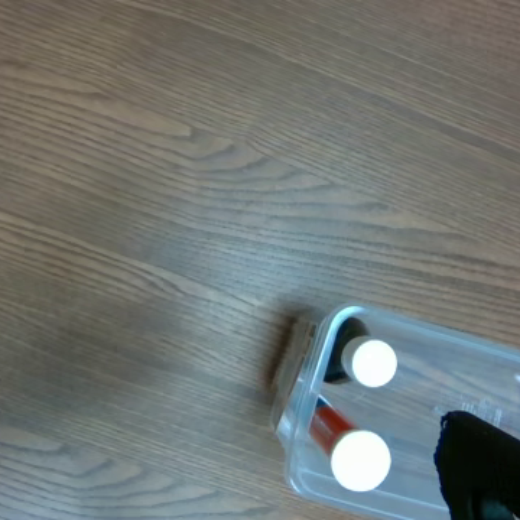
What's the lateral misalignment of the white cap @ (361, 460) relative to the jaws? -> 8.6 cm right.
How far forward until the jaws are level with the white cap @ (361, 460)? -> 11.8 cm.
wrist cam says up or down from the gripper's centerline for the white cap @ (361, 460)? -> Down.
